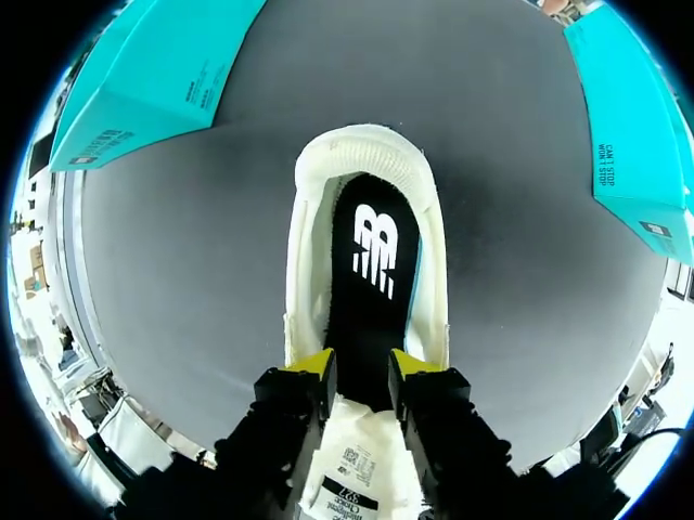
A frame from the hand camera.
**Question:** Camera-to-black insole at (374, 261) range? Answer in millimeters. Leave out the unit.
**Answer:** 145

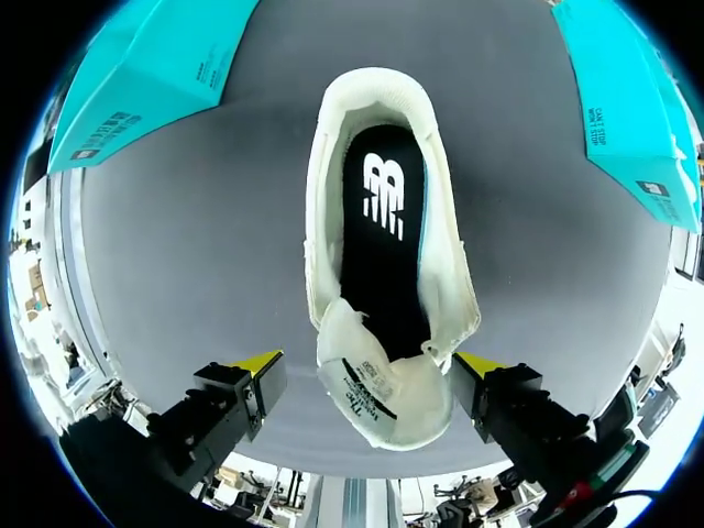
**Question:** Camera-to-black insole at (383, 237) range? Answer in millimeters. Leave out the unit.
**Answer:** 160

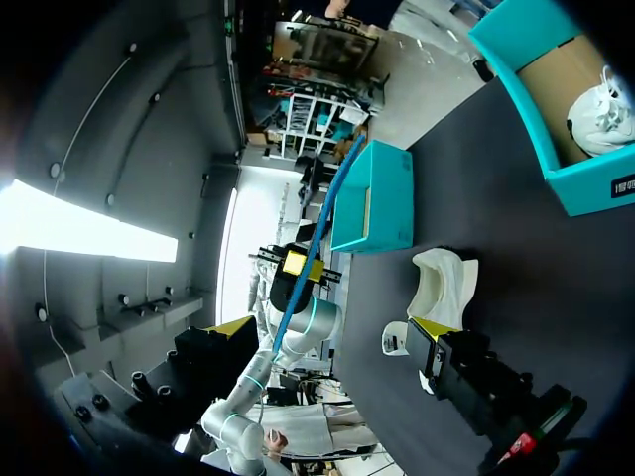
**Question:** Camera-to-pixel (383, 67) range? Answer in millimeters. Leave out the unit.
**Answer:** 2645

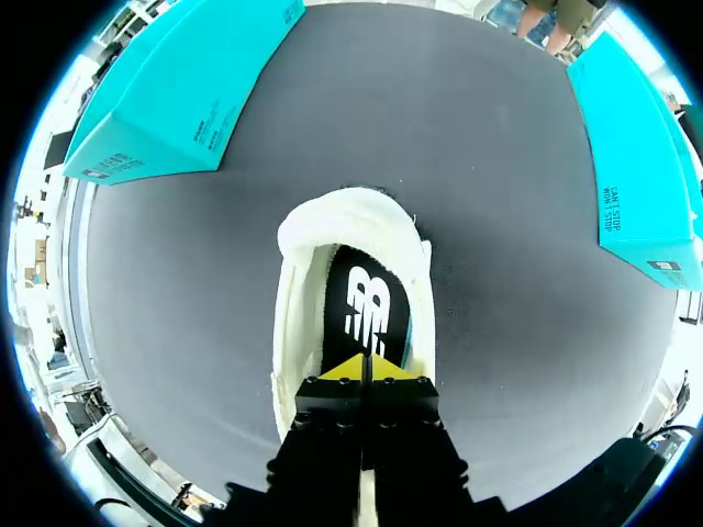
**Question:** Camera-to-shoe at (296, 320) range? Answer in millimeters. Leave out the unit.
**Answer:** 106

